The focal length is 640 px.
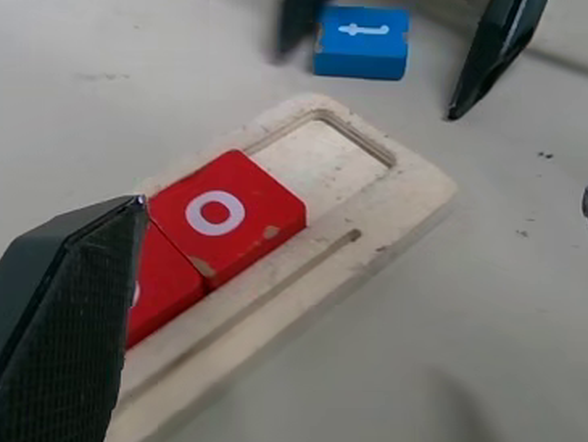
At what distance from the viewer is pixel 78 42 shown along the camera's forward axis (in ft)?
0.742

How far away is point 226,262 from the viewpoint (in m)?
0.151

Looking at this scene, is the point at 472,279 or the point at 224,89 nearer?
the point at 472,279

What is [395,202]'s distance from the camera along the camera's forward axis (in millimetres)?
172

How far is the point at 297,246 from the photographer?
6.34 inches

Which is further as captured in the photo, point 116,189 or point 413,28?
point 413,28

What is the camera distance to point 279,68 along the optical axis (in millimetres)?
216

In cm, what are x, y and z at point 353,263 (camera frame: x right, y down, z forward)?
(1.5, 1.0, 15.9)

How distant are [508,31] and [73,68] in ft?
0.476

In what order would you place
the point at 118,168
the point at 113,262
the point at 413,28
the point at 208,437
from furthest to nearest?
the point at 413,28, the point at 118,168, the point at 208,437, the point at 113,262

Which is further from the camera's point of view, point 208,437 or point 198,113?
point 198,113

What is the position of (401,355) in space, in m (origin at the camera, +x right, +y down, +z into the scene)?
(0.024, 0.030, 0.144)

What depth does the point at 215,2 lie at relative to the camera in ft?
0.794

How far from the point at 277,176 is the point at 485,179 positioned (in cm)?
5.9

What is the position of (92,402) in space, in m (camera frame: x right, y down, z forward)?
(-0.025, 0.022, 0.081)

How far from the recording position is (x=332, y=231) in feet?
0.536

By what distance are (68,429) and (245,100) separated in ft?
0.481

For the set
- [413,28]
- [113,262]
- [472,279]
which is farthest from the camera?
[413,28]

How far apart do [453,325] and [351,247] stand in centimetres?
3.2

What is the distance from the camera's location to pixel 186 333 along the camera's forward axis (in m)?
0.144

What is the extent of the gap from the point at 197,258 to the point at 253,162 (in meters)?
0.045

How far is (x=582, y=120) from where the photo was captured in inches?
7.66

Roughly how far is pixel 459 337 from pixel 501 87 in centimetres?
9.8
